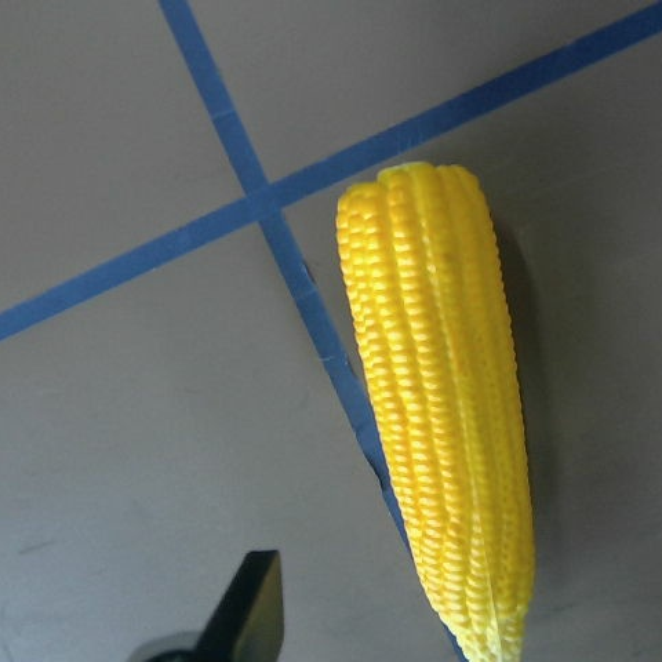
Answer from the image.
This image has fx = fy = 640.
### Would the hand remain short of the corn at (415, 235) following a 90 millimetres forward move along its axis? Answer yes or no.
No.

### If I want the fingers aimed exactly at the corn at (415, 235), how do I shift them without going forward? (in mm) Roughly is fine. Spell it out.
Left fourteen millimetres, up eighty-three millimetres.

